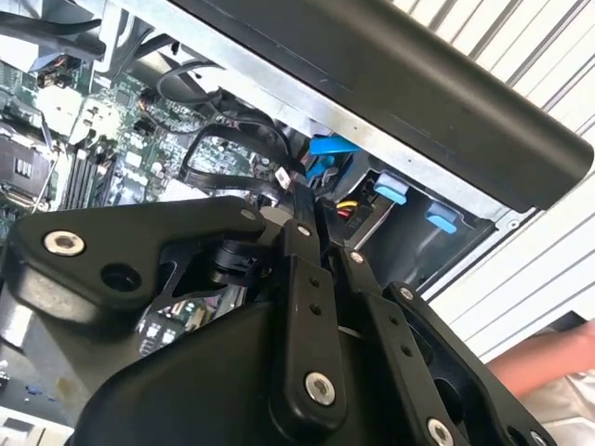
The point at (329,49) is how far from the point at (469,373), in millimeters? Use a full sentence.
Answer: The direct distance between the point at (469,373) and the point at (329,49) works out to 115 millimeters.
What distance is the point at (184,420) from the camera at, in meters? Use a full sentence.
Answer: The range from the camera to the point at (184,420) is 0.057 meters.
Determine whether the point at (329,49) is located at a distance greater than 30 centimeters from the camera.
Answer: Nope
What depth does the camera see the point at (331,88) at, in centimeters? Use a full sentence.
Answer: The point at (331,88) lies at roughly 14.3 centimeters from the camera.
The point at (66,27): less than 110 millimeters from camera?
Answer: Nope
